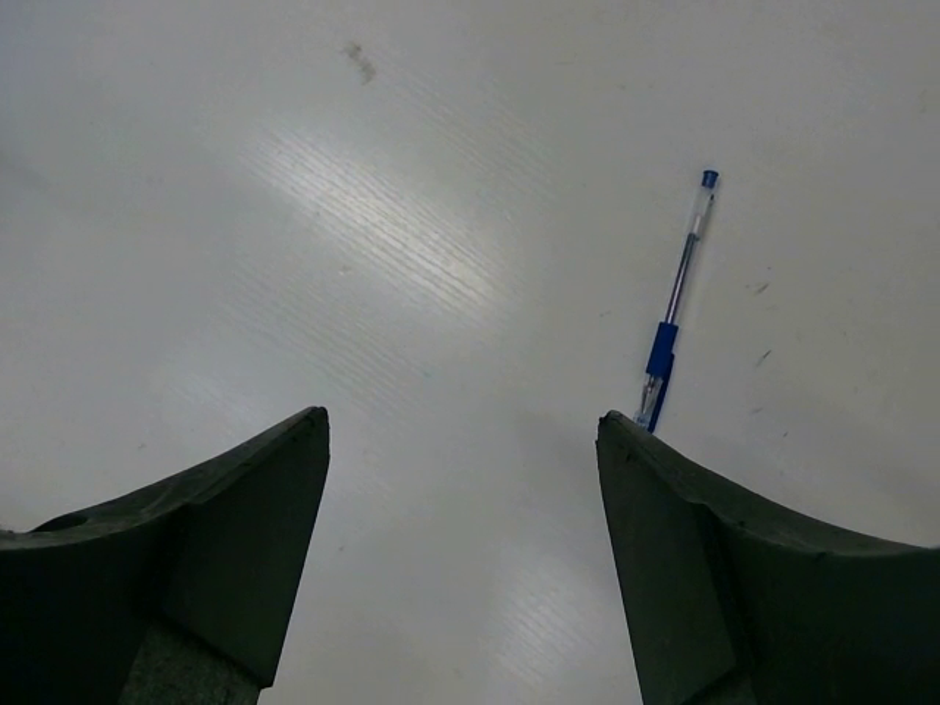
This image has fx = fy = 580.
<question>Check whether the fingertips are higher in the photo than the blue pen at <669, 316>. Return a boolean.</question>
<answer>False.</answer>
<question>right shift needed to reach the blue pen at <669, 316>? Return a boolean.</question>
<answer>True</answer>
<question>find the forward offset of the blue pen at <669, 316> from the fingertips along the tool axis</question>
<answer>About 134 millimeters.</answer>
